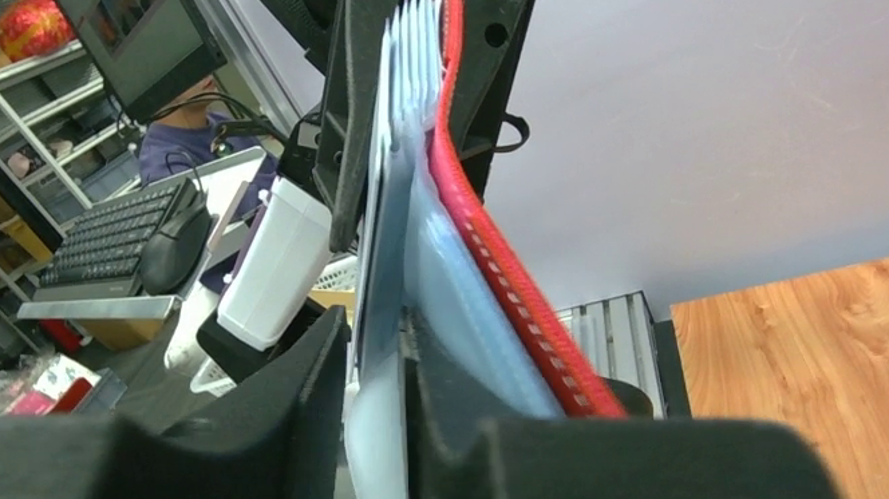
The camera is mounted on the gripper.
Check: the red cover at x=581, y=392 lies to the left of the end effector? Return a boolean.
False
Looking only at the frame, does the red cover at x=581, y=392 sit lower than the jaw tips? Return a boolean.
True
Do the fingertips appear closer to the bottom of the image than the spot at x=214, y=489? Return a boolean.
False
